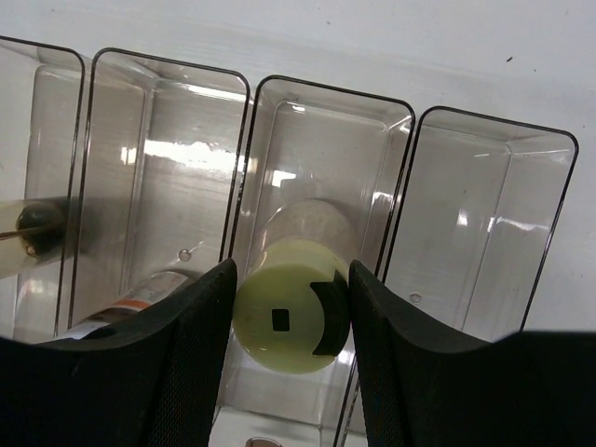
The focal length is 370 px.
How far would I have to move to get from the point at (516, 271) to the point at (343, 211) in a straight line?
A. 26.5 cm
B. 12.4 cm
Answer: B. 12.4 cm
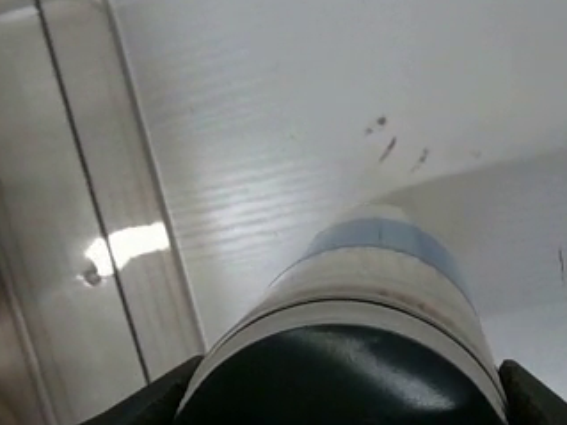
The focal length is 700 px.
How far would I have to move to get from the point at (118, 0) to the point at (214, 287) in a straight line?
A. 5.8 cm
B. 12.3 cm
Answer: B. 12.3 cm
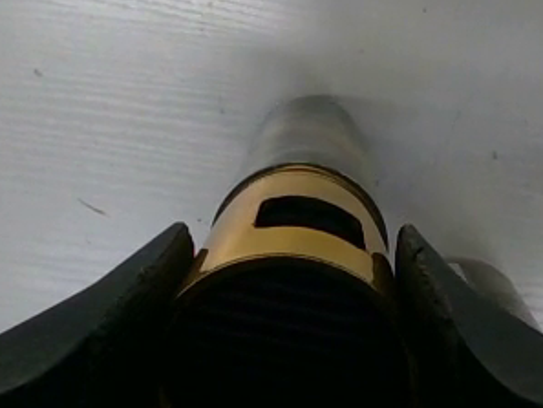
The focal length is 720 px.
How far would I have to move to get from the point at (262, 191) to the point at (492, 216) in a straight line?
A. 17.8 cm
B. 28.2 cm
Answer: A. 17.8 cm
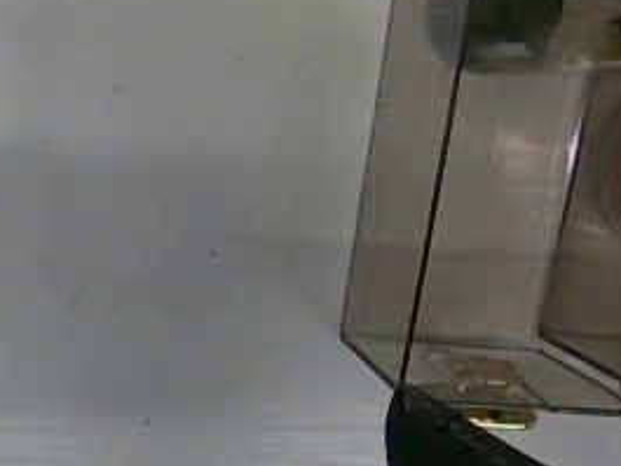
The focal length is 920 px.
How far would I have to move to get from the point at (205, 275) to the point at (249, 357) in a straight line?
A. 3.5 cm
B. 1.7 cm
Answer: A. 3.5 cm
